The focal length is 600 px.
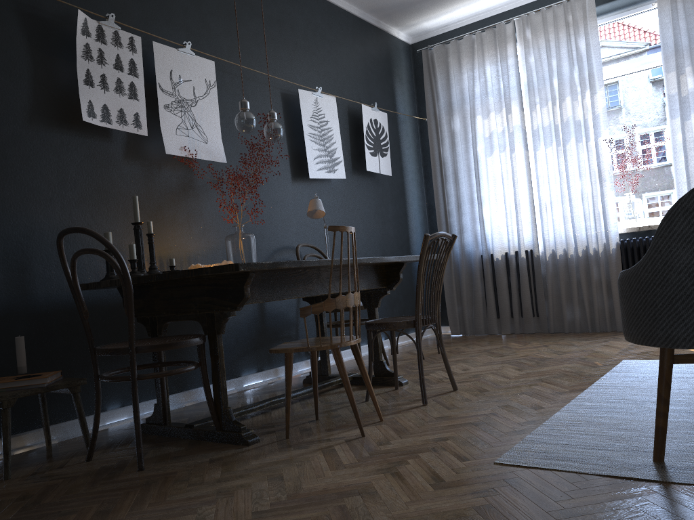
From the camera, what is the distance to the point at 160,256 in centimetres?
340

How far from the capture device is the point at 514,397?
2839mm

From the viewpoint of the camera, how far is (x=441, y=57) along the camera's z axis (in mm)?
5692

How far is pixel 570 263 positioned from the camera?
5.05 metres

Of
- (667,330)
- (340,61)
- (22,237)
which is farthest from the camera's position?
(340,61)

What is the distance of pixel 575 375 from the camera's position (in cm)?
322

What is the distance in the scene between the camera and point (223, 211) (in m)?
3.49

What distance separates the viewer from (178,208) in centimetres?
354

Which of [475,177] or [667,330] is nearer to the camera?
[667,330]

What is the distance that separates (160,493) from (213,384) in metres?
0.65

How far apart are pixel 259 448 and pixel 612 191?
3.81m

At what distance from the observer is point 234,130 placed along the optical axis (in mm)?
3969

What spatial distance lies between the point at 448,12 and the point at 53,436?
478cm

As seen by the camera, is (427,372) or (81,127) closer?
(81,127)

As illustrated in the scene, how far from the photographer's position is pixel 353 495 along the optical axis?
1745 mm

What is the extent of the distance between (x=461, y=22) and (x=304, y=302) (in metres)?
3.26

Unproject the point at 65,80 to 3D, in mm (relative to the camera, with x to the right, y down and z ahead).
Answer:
(-1420, -952, 3030)

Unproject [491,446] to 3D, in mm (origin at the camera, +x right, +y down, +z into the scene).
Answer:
(503, 616, 2090)

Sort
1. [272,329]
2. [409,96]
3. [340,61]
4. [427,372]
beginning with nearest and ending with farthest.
[427,372] < [272,329] < [340,61] < [409,96]

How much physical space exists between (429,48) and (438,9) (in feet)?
1.30

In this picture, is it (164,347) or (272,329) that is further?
(272,329)

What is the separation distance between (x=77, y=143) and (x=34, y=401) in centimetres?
128

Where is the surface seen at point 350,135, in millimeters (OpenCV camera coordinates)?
(31, -1137, 5073)
